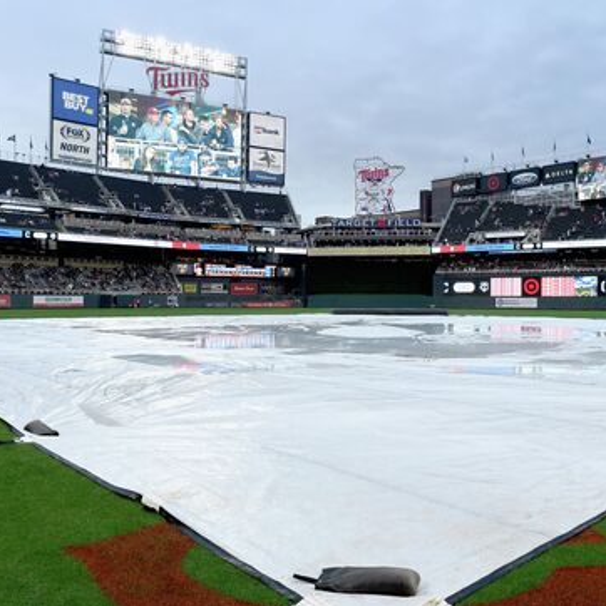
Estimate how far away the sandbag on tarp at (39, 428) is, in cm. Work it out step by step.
Opposite edges: (25, 424), (58, 435)
Physical size: about 39.3 cm
Size in pixels = sqrt((58 - 25)^2 + (435 - 424)^2) = 35 px
Focal length: about 620 px
Distance = focal length * physical size / size in pixels = 620 * 39.3 / 35 = 696.2 cm
